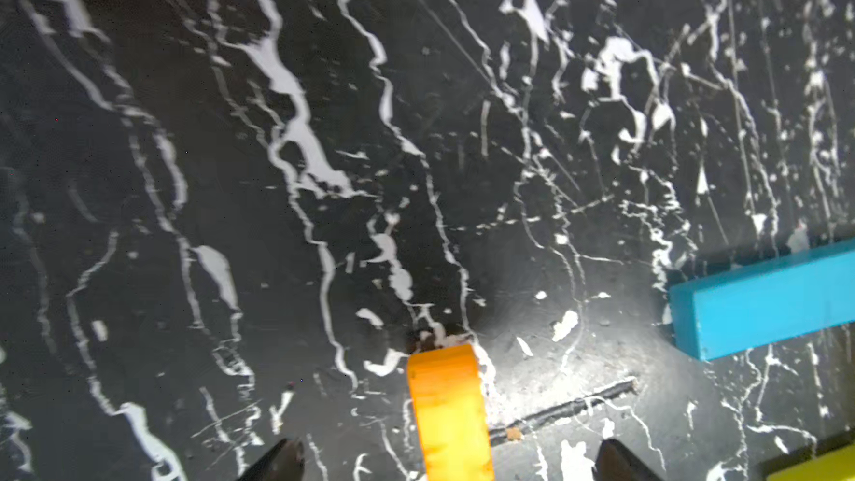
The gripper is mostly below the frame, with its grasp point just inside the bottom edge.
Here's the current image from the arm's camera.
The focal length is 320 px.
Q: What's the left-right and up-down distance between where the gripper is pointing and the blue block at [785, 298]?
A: right by 13.6cm / up by 2.0cm
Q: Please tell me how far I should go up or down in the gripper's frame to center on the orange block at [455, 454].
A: down by 3.2cm
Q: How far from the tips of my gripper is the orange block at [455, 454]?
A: 4.1cm
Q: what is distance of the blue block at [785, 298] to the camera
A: 13.2cm
